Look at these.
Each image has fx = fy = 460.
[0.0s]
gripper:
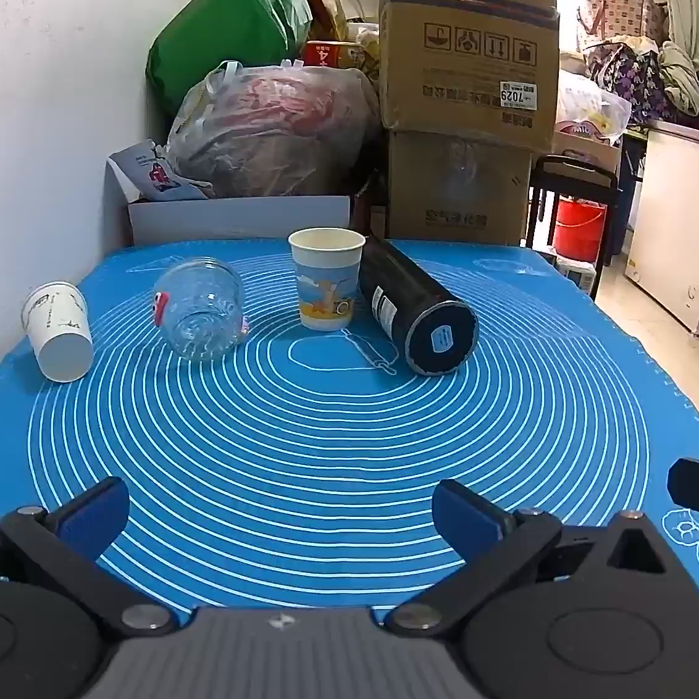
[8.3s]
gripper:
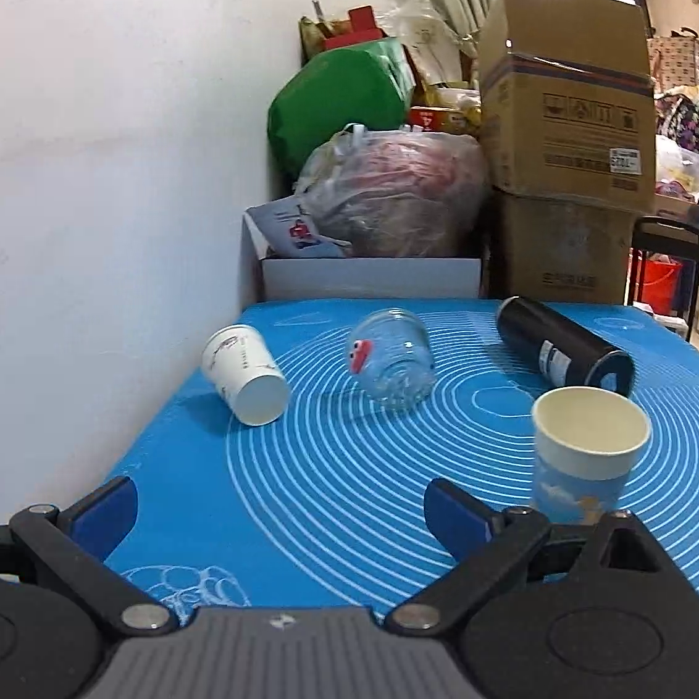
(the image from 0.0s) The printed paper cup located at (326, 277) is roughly 5.6 centimetres across.
